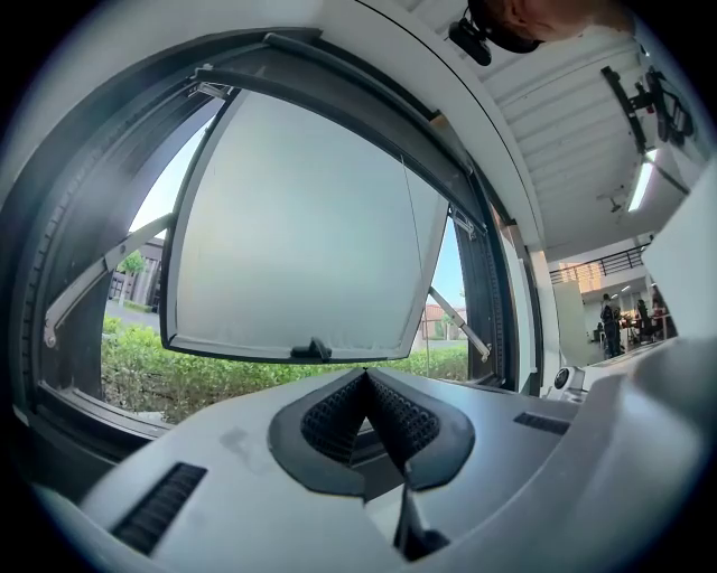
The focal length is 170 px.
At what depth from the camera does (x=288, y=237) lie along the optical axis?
392 millimetres

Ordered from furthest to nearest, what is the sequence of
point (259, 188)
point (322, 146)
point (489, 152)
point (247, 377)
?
point (489, 152)
point (247, 377)
point (322, 146)
point (259, 188)

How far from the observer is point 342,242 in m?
0.465

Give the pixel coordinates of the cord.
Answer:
[418,246]

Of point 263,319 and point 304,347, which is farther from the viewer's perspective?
point 304,347

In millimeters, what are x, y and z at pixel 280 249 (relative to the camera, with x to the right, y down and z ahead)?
(-199, -90, 387)

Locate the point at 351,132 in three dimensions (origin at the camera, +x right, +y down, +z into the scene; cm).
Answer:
(-3.2, -46.3, 40.6)

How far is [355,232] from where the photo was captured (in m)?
0.479

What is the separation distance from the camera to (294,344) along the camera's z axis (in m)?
0.439

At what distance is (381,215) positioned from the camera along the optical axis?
51.0 cm

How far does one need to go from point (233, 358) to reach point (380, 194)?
625mm

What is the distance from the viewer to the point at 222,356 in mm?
332

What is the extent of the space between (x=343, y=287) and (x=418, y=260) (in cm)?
31.5

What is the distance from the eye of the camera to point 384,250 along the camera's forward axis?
539 mm

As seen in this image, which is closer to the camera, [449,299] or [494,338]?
[494,338]

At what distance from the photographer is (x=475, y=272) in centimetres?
49.2

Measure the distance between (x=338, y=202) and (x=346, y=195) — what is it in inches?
1.28

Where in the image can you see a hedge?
[146,364]

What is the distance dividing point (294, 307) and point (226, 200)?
309 mm
